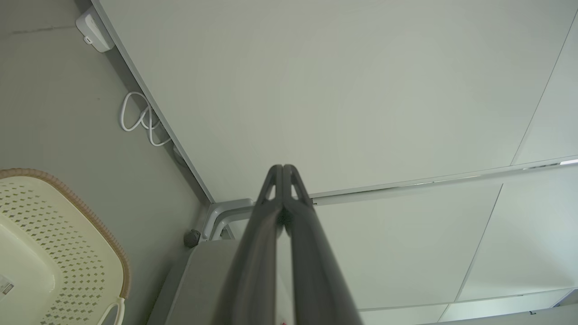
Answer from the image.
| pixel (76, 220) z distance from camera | 35 centimetres |
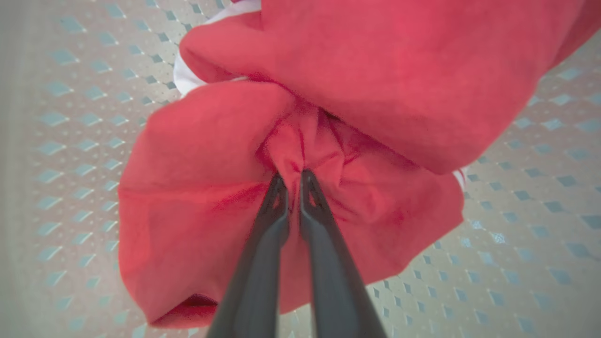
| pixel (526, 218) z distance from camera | 10 centimetres |
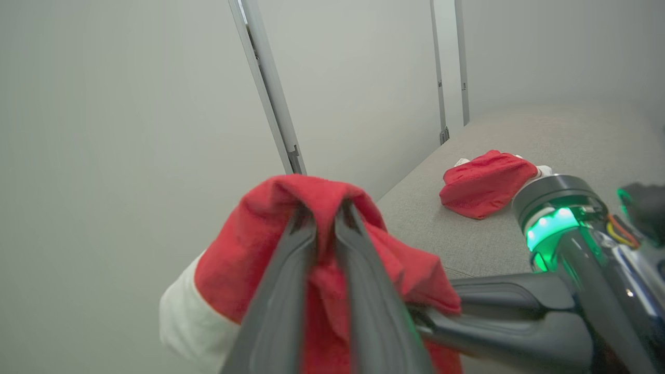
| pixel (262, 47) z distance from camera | 66 centimetres |
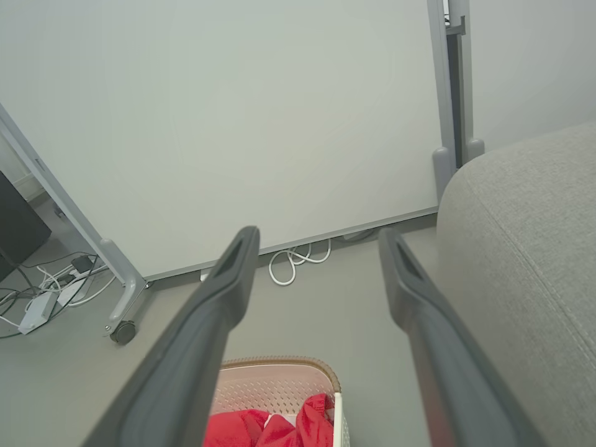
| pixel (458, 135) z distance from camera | 68 centimetres |
